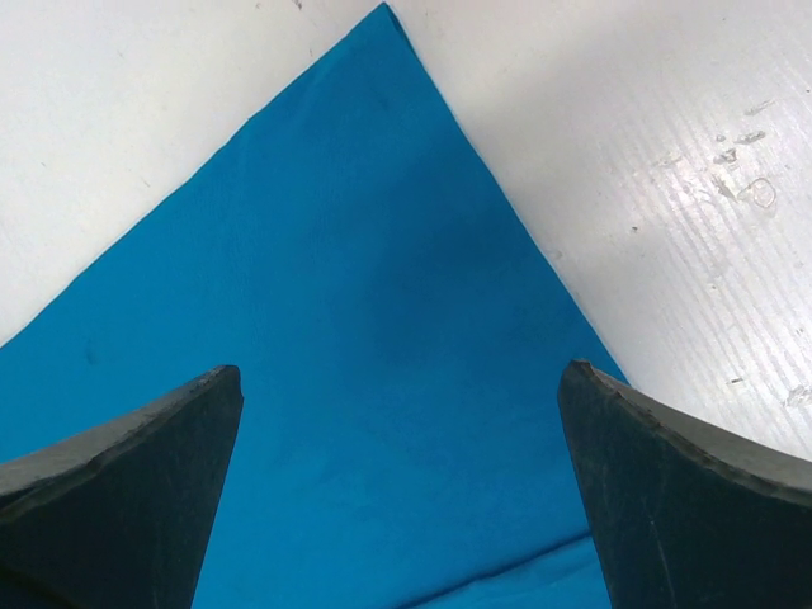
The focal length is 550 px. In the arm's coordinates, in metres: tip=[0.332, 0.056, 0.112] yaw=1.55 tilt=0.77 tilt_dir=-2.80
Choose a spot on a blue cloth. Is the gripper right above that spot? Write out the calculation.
Blue cloth: pixel (334, 267)
Spot straight below the gripper: (470, 305)
Error right in the image ≈ -0.064 m
Error up in the image ≈ 0.015 m
Image right, in the arm's axes = (cos(yaw), sin(yaw)) = (cos(1.55), sin(1.55)) = (0.021, 1.000)
Image up, in the arm's axes = (-sin(yaw), cos(yaw)) = (-1.000, 0.021)
Move = error right * image right + error up * image up = -0.064 * (0.021, 1.000) + 0.015 * (-1.000, 0.021) = (-0.016, -0.064) m
Goal = tip + move = (0.332, 0.056) + (-0.016, -0.064) = (0.316, -0.008) m
Distance to move = sqrt((-0.016)^2 + (-0.064)^2) = 0.066 m
Lined up (within 0.02 m)? 0.066 >= 0.02, so no
